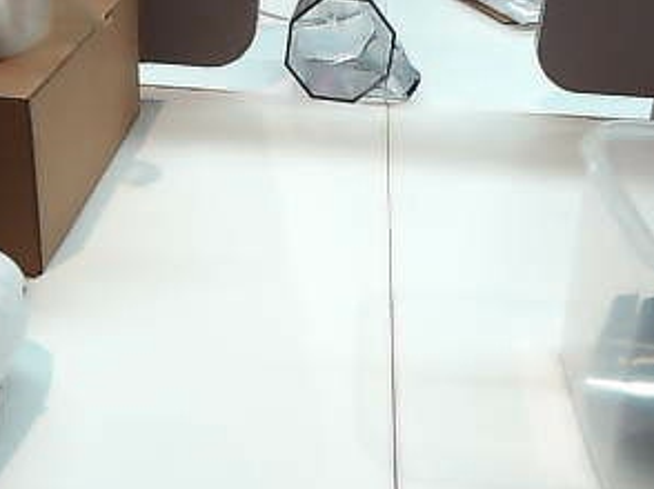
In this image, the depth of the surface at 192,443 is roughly 37.3 centimetres.
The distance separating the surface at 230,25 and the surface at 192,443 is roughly 37.5 centimetres.
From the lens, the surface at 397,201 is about 58.0 centimetres away.
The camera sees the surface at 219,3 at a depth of 66.9 centimetres.
